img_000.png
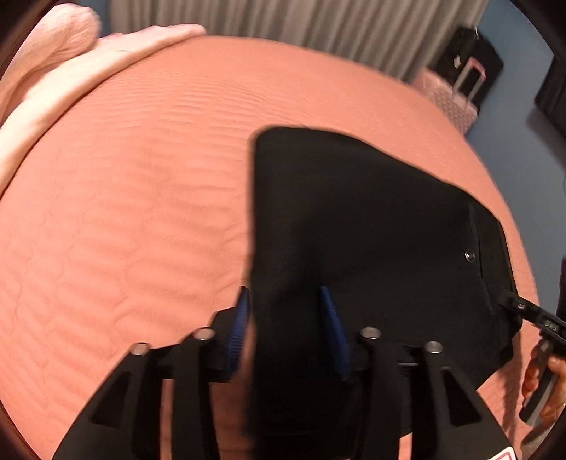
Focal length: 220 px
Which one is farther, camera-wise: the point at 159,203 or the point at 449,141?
point at 449,141
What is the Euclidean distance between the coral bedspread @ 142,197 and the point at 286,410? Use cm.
18.6
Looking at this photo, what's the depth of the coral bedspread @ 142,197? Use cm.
15.3
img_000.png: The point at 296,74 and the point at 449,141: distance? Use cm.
48.7
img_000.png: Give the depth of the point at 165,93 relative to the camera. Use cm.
24.6
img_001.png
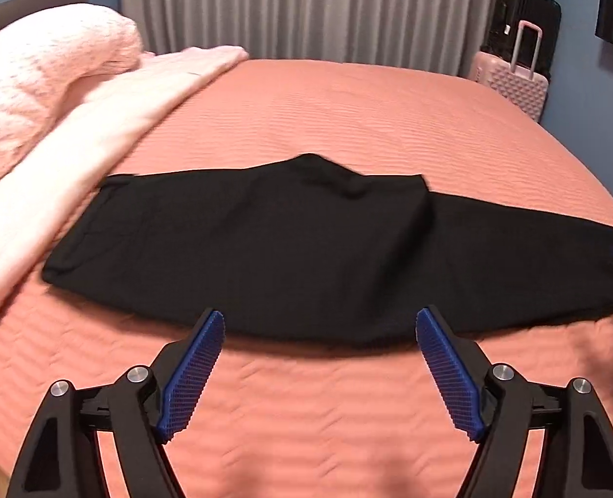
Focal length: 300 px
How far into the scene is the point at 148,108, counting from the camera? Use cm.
53.6
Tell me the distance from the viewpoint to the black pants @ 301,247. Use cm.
29.7
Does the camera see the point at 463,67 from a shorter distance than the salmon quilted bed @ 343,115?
No.
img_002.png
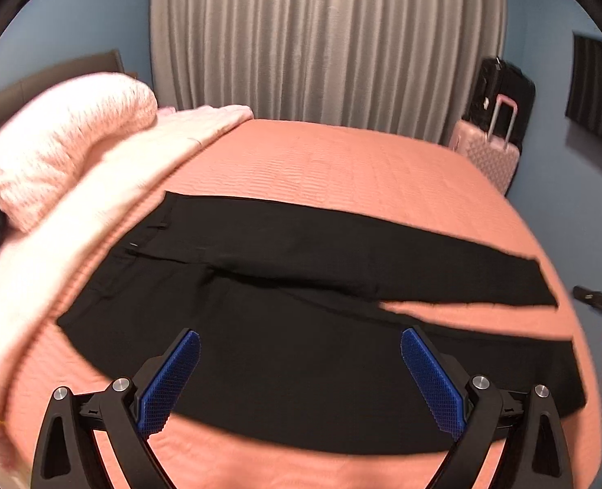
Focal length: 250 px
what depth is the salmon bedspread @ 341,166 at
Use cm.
74.6
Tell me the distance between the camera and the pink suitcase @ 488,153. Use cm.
106.8
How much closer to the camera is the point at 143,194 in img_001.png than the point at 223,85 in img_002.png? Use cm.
107.5
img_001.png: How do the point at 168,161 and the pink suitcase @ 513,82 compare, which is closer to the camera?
point at 168,161
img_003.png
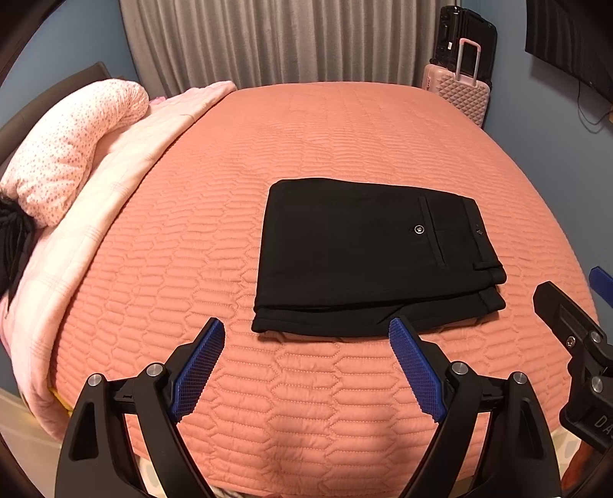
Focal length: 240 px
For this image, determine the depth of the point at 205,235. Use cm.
36.5
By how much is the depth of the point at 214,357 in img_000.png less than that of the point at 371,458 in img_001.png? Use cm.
9.8
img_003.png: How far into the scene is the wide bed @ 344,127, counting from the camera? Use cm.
58.7
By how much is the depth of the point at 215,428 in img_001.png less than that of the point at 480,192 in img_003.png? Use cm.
22.6
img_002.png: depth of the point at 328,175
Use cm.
68.8
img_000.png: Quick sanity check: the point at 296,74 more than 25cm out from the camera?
Yes.
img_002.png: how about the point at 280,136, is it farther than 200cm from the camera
No.
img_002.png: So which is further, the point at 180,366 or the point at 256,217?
point at 256,217
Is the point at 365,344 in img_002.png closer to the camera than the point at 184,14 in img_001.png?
Yes.
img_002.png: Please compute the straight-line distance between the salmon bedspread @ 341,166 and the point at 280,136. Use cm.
34.0
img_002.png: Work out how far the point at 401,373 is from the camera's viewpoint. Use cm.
26.4
